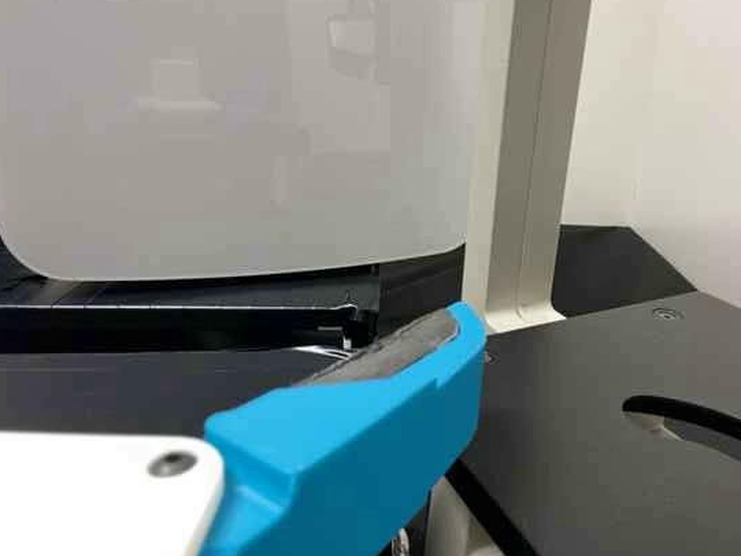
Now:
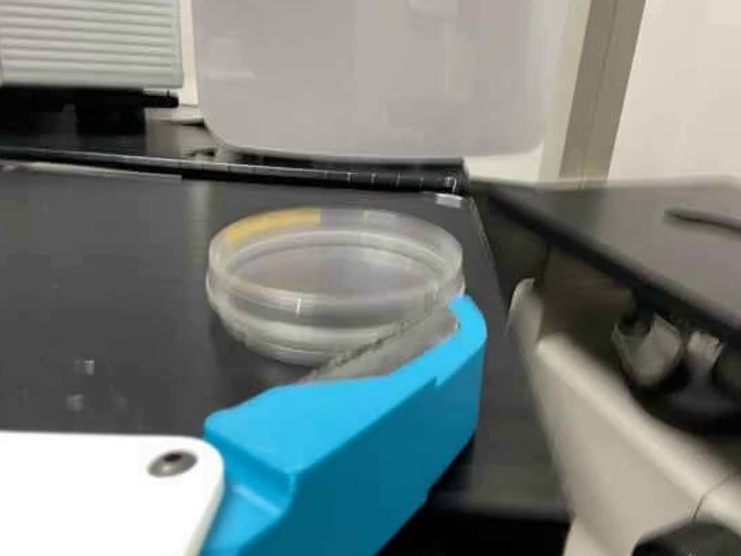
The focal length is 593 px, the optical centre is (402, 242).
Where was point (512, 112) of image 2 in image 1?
[428, 203]
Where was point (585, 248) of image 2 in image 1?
[507, 531]
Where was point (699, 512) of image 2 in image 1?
out of view
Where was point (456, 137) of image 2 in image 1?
[360, 238]
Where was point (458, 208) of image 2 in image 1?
hidden
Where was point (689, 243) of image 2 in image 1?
[667, 493]
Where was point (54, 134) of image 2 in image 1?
out of view
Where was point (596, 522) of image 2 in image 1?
out of view
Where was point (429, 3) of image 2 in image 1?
[304, 81]
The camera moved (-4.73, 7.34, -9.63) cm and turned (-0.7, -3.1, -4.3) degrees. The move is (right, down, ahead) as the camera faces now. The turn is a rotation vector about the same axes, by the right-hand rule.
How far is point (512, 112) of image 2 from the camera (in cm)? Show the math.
In image 1: (428, 203)
Lens distortion: small
Without the rotation = (428, 203) rotated by (0.7, 3.1, 4.3) degrees = (463, 199)
Disparity in y = 199 - 112 = 87 px
Pixels from centre = 199 - 242 = -43 px
Depth = (focal length * move down - pixels from centre * move ahead) / disparity = (593 * 7.34 - (-43) * (-9.63)) / 87 = (4352.62 - 414.09) / 87 = 3938.53 / 87 = 45.3 cm
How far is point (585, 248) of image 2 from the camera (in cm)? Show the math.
In image 1: (507, 531)
Lens distortion: small
Without the rotation = (507, 531) rotated by (0.7, 3.1, 4.3) degrees = (518, 533)
Disparity in y = 533 - 248 = 285 px
Pixels from centre = 533 - 242 = 291 px
Depth = (focal length * move down - pixels from centre * move ahead) / disparity = (593 * 7.34 - 291 * (-9.63)) / 285 = (4352.62 - (-2802.33)) / 285 = 7154.95 / 285 = 25.1 cm
